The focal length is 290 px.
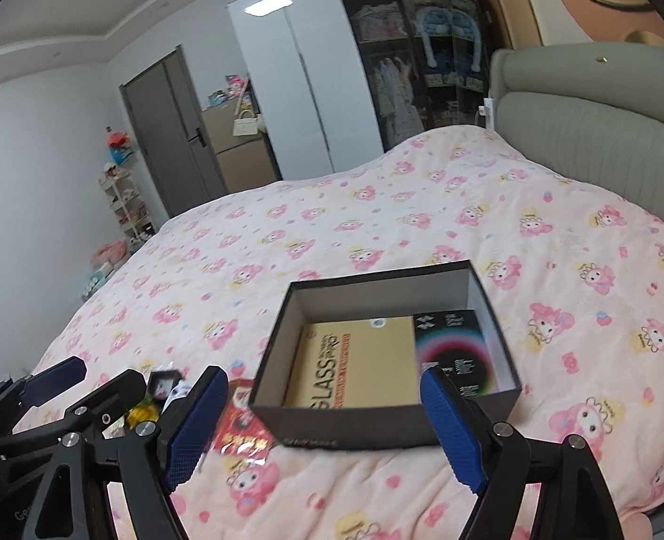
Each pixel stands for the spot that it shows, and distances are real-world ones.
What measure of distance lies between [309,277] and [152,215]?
2.741 m

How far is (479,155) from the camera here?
0.927m

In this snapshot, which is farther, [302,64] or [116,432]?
[302,64]

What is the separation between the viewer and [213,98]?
1952 mm

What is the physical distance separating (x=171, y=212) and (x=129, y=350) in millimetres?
2773

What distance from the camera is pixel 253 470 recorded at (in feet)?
1.007

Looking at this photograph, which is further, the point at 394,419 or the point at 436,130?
the point at 436,130

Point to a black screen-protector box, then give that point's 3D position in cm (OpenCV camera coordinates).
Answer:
(454, 350), at (17.0, 10.9, 36.5)

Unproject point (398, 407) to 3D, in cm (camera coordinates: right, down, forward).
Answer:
(6.5, 13.0, 25.0)

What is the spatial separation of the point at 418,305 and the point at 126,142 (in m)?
3.105

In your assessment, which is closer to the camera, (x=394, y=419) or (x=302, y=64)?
(x=394, y=419)

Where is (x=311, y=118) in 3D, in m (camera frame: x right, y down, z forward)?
(-0.136, -1.075, 1.855)

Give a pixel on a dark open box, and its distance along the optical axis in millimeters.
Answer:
(351, 425), 279 millimeters

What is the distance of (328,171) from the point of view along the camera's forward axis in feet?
6.787

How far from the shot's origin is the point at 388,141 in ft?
6.320

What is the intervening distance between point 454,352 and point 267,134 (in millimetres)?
2059

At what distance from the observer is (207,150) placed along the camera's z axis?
8.054ft

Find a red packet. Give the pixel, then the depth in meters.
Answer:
[243,425], 0.369 meters

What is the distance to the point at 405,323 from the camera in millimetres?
453

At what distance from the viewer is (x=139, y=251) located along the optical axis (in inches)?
47.67
